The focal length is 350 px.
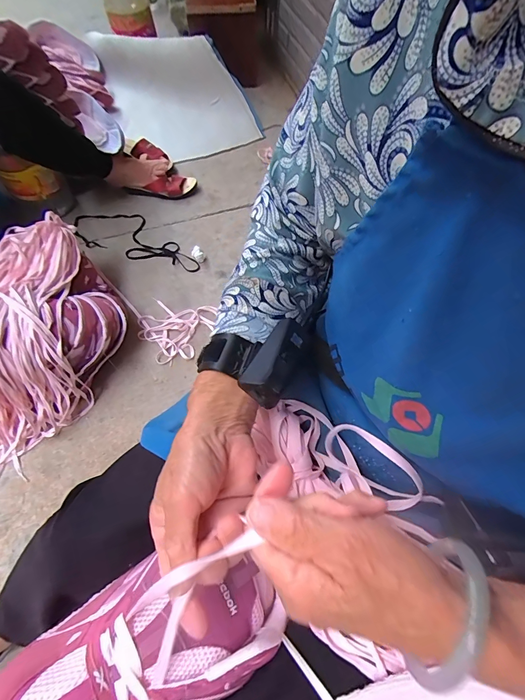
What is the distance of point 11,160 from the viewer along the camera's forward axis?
0.876 meters

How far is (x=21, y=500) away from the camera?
693 mm

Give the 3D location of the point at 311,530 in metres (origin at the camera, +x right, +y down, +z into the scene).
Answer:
(0.025, 0.092, 0.178)

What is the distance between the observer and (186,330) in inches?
34.61

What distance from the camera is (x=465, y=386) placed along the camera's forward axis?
0.205 metres

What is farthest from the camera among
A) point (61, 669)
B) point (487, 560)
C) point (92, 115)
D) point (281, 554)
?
point (92, 115)

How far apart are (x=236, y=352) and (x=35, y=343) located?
55.3 cm

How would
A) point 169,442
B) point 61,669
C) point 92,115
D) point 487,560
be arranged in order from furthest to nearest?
point 92,115, point 169,442, point 61,669, point 487,560

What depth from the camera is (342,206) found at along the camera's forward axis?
240 millimetres

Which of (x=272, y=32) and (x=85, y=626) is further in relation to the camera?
(x=272, y=32)

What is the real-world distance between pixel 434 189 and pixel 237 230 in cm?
94.2

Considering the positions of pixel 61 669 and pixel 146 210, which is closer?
pixel 61 669

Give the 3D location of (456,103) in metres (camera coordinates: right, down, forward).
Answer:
(0.075, -0.095, 0.134)

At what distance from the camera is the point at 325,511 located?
0.633 feet

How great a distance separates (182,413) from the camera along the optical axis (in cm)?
37.4

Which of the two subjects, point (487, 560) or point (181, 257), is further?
point (181, 257)

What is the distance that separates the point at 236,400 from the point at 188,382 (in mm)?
563

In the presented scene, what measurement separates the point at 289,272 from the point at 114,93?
163.1 centimetres

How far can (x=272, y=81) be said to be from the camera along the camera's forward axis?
1.474 m

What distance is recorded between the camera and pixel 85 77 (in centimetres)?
138.0

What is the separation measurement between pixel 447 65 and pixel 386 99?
0.066 m

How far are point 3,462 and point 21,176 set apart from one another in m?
0.737

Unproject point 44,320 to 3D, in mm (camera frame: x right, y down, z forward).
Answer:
(-413, -57, 661)
